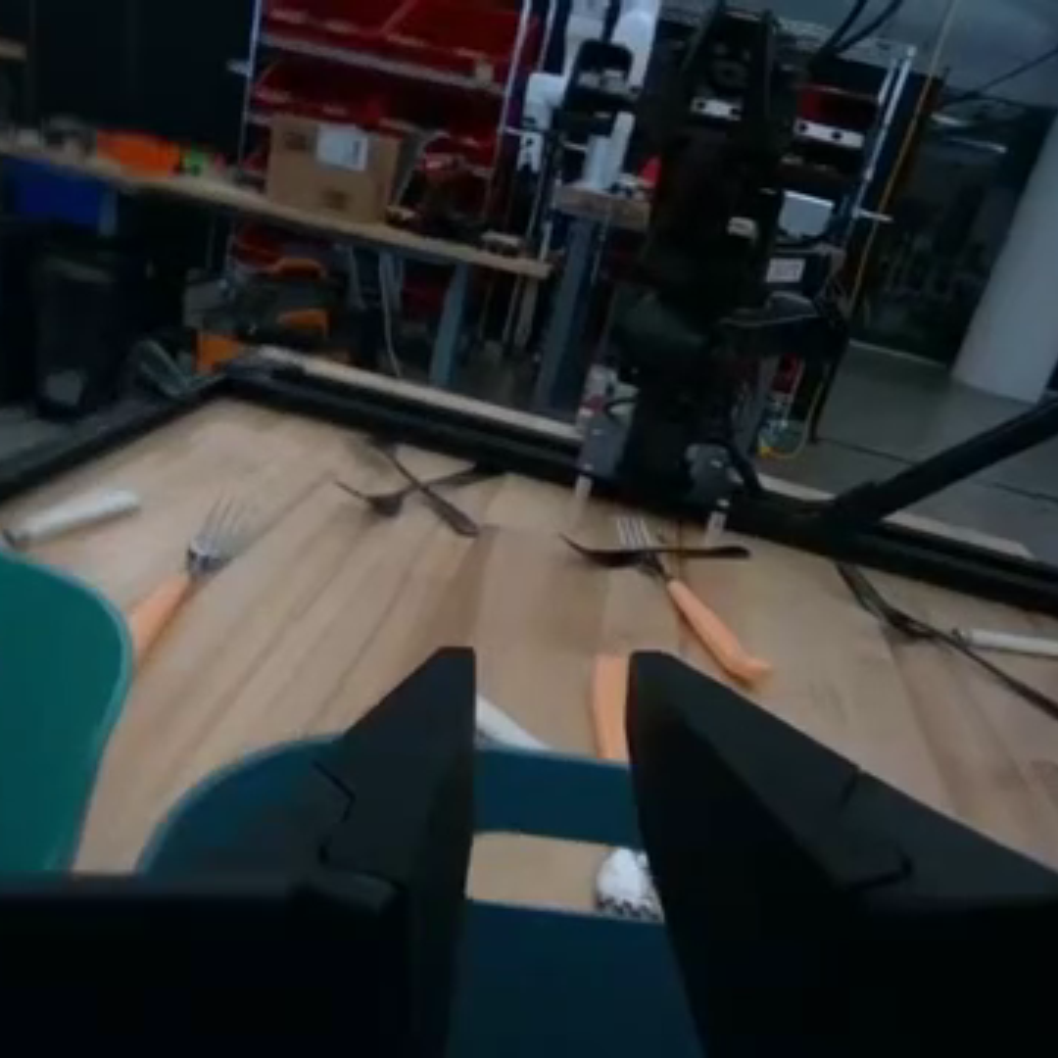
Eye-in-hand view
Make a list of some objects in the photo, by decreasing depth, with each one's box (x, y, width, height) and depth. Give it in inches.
1. blue plastic bin: [6, 159, 109, 73], 124.1 in
2. cardboard box: [264, 115, 136, 108], 108.5 in
3. silver fork: [126, 497, 130, 164], 22.3 in
4. white handled utensil: [3, 491, 138, 59], 21.4 in
5. teal plastic bin: [144, 741, 555, 317], 9.2 in

